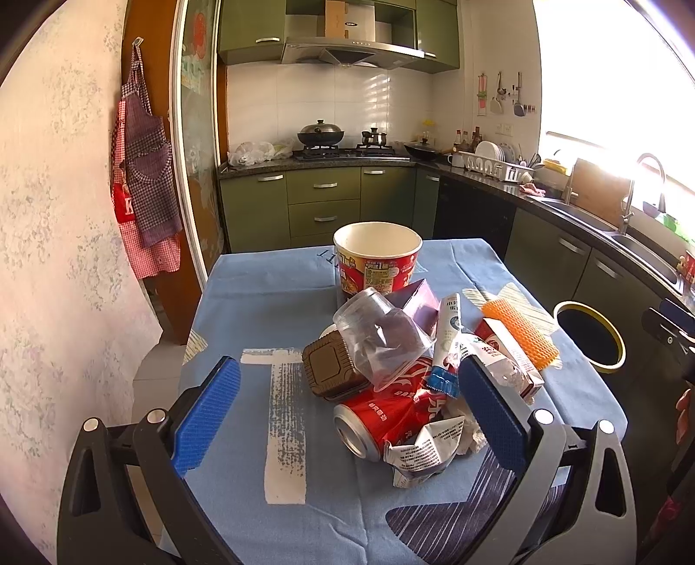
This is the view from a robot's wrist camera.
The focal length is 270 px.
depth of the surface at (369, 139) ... 170.1 cm
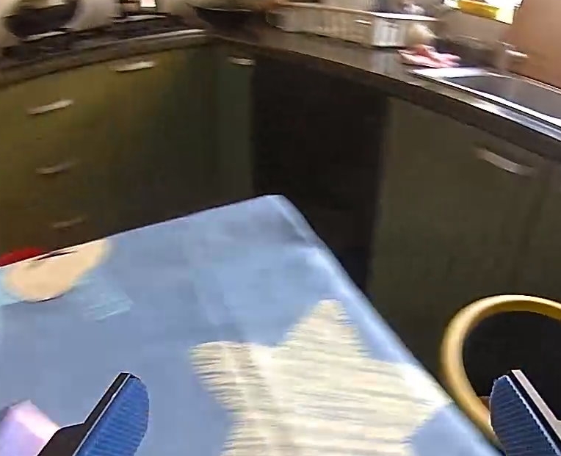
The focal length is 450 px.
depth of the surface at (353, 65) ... 102.9 cm
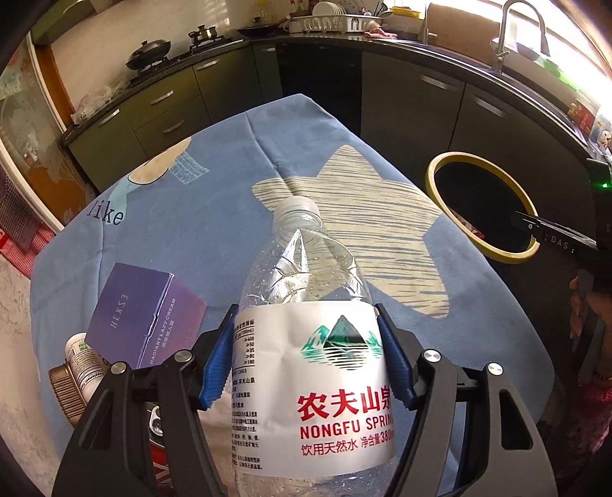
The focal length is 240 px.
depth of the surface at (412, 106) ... 61.6 cm
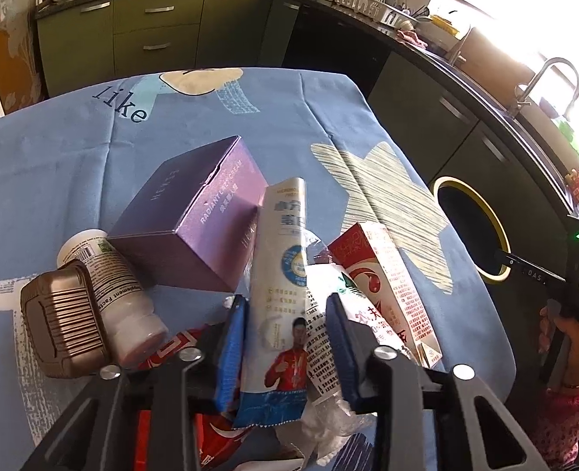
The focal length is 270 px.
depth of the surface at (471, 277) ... 27.2 cm
